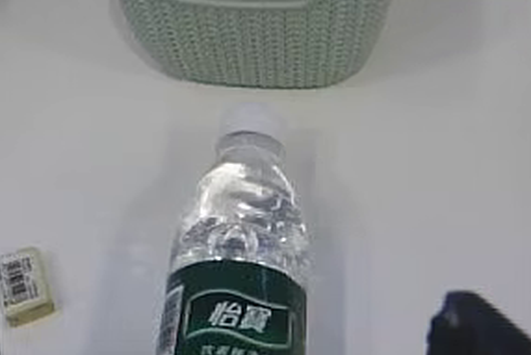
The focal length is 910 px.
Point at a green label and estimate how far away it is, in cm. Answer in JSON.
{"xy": [234, 315], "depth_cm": 34.9}
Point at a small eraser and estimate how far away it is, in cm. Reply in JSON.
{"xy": [23, 287], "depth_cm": 41.8}
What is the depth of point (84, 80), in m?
0.509
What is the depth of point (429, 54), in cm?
49.6
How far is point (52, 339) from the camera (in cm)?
41.4
